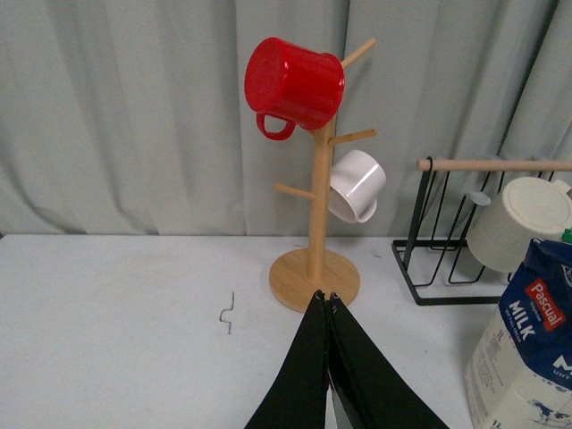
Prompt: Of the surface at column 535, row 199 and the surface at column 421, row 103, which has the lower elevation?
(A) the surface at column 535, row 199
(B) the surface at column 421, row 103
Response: A

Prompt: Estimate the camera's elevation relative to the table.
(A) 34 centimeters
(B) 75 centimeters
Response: A

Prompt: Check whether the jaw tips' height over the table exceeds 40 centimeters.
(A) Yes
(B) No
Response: B

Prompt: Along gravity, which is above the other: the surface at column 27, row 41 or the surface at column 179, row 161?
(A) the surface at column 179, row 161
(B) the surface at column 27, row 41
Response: B

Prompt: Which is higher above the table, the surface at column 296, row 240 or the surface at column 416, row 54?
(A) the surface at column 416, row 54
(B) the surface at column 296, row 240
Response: A

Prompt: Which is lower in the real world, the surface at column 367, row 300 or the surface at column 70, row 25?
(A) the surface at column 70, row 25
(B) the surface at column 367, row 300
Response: B

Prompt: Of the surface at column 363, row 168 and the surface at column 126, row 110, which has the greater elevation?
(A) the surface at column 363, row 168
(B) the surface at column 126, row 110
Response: B

